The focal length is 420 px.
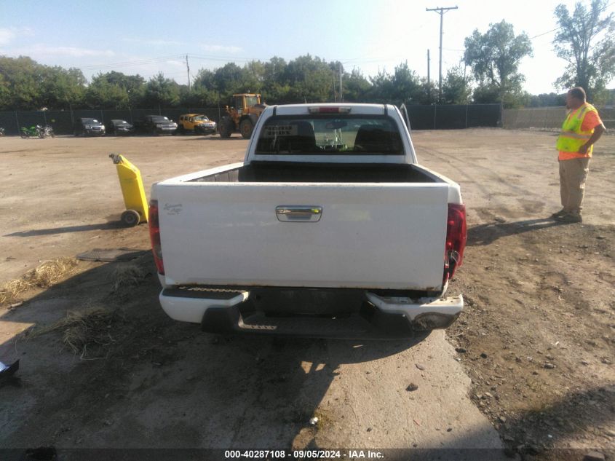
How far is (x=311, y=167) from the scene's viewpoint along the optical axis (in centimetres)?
464

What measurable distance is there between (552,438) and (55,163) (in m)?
19.3

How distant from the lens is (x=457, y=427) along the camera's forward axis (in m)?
2.60

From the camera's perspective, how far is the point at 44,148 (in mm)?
26797

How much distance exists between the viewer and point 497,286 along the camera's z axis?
465cm

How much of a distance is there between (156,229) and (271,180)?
203 centimetres

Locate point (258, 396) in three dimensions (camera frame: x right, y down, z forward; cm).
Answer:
(-34, 116, 296)

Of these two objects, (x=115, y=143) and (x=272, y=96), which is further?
(x=272, y=96)

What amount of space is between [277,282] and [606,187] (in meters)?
9.80

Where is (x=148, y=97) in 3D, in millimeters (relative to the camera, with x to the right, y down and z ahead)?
(-19952, -16672, 53062)

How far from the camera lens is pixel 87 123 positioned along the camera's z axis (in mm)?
42750

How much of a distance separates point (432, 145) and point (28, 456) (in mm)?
23973

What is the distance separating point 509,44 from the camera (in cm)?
6812

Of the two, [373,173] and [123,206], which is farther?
[123,206]

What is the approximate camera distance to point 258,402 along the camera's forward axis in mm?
2895

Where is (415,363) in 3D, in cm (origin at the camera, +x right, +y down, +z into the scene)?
(85, 104, 332)

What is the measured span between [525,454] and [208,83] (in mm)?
82988

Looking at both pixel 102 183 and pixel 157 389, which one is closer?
pixel 157 389

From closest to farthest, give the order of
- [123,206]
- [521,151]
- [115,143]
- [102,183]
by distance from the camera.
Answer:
[123,206] < [102,183] < [521,151] < [115,143]

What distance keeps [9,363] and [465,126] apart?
44.5 m

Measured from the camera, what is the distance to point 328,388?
304 cm

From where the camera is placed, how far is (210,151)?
851 inches

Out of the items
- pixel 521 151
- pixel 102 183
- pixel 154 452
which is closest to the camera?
pixel 154 452
